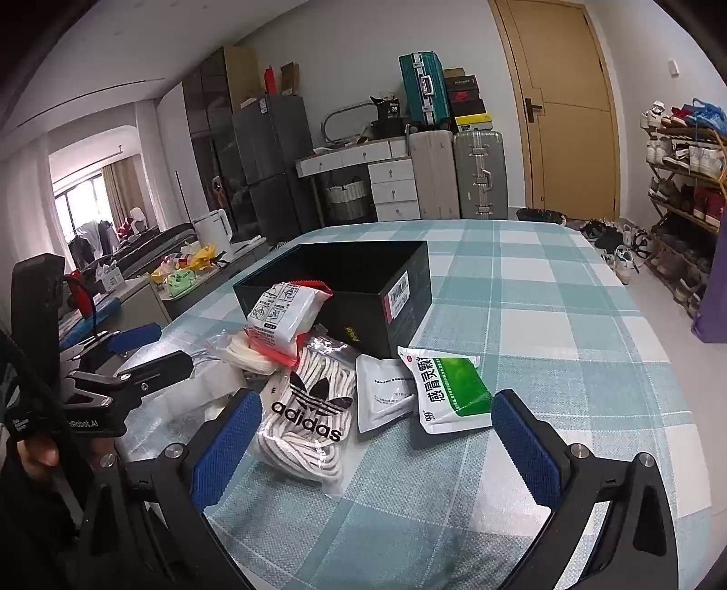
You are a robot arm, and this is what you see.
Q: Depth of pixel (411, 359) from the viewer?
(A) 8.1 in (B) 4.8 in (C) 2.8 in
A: A
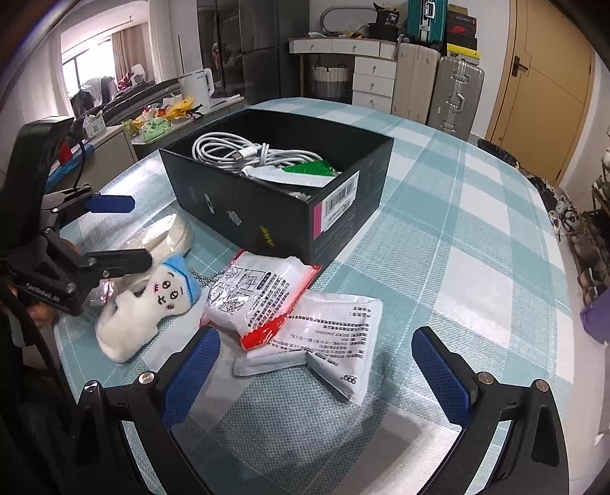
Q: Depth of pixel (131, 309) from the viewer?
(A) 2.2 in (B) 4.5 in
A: B
